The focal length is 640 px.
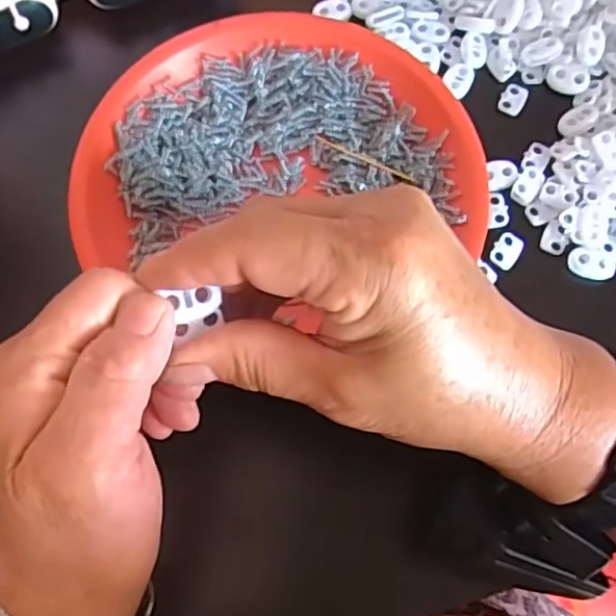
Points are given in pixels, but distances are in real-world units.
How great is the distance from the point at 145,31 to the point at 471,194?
0.220 metres

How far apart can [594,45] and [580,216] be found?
99mm

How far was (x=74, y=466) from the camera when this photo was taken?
6.69 inches

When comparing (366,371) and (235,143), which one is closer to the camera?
(366,371)

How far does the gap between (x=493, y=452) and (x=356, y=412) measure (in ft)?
0.162

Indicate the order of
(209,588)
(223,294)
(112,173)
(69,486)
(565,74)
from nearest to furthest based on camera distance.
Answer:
(69,486)
(223,294)
(112,173)
(565,74)
(209,588)

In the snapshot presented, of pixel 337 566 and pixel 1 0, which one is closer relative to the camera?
pixel 1 0

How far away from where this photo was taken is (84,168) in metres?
0.311

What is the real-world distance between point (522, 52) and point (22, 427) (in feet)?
1.046

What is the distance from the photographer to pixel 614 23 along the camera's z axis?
0.348 meters

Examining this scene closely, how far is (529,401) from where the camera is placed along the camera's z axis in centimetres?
20.3

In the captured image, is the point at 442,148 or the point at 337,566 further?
the point at 337,566

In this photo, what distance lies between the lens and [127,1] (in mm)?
358

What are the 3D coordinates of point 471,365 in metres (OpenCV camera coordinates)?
(0.048, 0.017, 0.188)

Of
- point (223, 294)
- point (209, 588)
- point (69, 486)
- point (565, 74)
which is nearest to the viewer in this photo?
point (69, 486)

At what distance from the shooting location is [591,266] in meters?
0.320

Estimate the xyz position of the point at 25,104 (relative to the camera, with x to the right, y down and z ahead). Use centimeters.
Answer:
(-16.9, -12.1, 38.4)

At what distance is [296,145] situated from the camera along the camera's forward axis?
0.337m

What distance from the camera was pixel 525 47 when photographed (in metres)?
0.356

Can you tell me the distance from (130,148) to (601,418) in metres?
0.244

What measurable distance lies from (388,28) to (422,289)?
239 millimetres

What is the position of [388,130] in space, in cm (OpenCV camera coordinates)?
(4.2, -9.2, 33.2)

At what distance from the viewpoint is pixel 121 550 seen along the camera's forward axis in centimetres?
17.9
